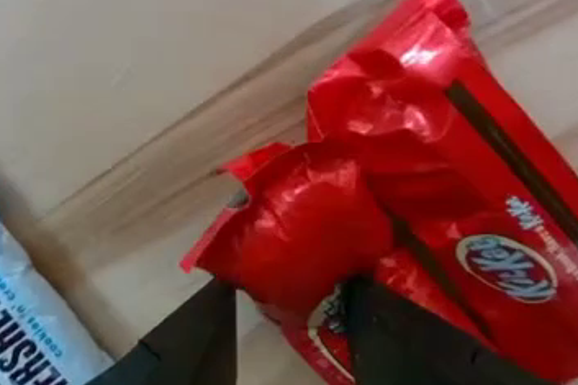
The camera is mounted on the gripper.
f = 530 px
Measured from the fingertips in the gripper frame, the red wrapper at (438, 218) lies one inch right, one inch up and zero inches back.
